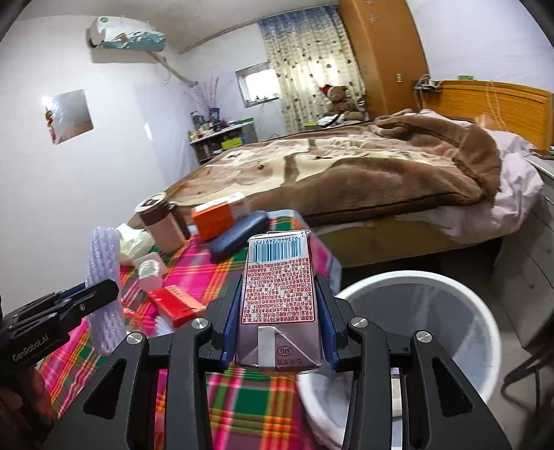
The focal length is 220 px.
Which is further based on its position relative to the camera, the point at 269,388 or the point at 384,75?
the point at 384,75

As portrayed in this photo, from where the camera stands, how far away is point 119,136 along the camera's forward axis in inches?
56.45

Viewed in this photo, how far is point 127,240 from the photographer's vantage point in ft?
1.626

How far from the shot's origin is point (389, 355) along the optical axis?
2.25 inches

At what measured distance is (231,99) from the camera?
8.270 feet

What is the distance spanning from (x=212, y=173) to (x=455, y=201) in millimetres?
1274

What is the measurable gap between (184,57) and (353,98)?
233.4cm

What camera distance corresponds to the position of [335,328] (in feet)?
0.244

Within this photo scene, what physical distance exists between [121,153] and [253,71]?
1.878m

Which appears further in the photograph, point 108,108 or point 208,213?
point 108,108

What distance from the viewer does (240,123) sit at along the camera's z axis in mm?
2587

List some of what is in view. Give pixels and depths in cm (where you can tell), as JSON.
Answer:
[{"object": "pink drink carton", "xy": [279, 294], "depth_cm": 9.8}, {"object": "dark blue case", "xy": [240, 236], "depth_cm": 44.1}, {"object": "white trash bin", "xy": [461, 312]}]

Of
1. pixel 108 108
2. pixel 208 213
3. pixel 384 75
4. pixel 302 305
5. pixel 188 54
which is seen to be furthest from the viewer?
pixel 188 54

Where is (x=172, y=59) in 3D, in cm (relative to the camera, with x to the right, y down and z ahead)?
(-133.3, -212.4, 200.2)

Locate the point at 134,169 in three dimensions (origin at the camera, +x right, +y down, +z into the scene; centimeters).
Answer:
(-125.5, -48.6, 161.4)

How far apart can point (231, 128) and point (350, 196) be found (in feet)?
7.020

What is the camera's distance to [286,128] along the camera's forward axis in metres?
2.602

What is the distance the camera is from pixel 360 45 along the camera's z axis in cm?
156.2
